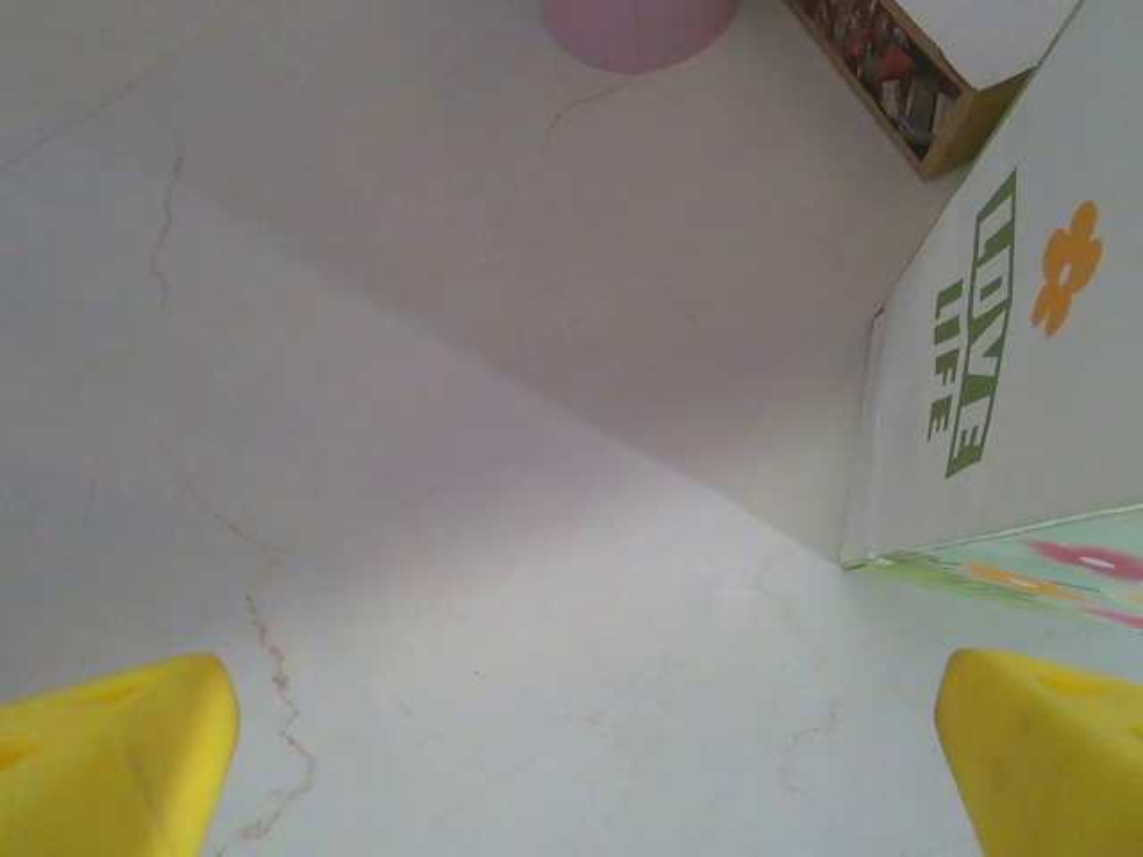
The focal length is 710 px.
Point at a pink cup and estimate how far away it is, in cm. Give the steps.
Pixel: (609, 34)
Opposite edges: (552, 35), (717, 35)
Size in pixels = 717 - 552 = 165 px
Physical size ≈ 8.3 cm
Distance from the camera = focal length · physical size / size in pixels = 710 · 8.3 / 165 = 35.7 cm
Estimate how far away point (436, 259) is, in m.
0.339
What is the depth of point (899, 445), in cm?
22.1
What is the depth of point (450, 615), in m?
0.293
